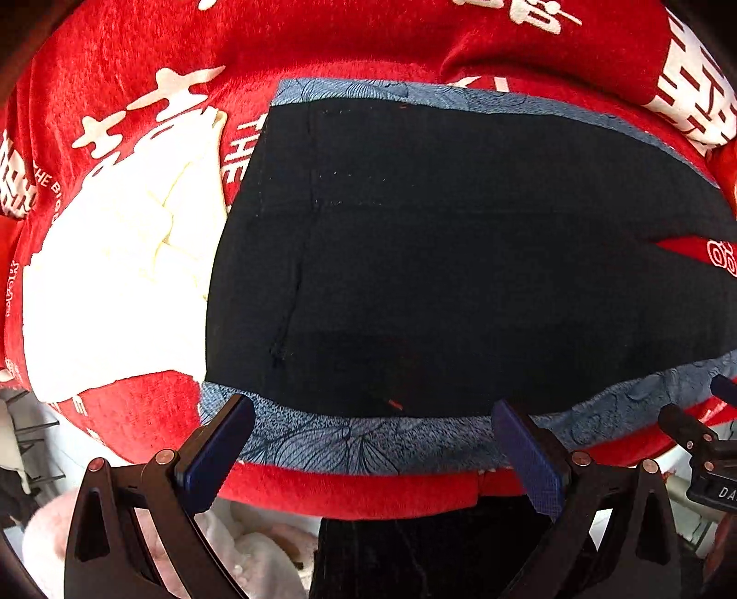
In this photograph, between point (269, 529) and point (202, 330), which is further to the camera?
point (269, 529)

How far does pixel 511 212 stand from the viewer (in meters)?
0.175

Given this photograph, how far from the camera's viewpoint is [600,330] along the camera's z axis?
0.149 metres

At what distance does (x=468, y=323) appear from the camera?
0.160 meters

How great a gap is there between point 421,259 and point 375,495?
0.551ft

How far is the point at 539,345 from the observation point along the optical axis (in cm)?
15.3

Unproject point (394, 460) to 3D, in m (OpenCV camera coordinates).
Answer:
(0.014, 0.085, 0.149)

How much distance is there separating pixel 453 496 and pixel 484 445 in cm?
6.9

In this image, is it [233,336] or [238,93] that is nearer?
[233,336]

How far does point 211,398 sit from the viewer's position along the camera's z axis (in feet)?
0.501

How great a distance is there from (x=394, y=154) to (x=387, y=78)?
15.5cm

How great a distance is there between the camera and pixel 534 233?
0.557ft

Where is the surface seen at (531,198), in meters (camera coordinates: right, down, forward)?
(0.122, -0.086, 0.178)

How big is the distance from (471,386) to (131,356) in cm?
27.0

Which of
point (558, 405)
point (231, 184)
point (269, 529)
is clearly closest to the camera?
point (558, 405)

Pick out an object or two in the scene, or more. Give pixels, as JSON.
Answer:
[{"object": "red blanket", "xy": [137, 64]}, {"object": "white folded cloth", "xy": [124, 276]}]

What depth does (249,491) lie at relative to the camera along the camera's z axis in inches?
7.35

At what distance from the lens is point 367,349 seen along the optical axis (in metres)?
0.160
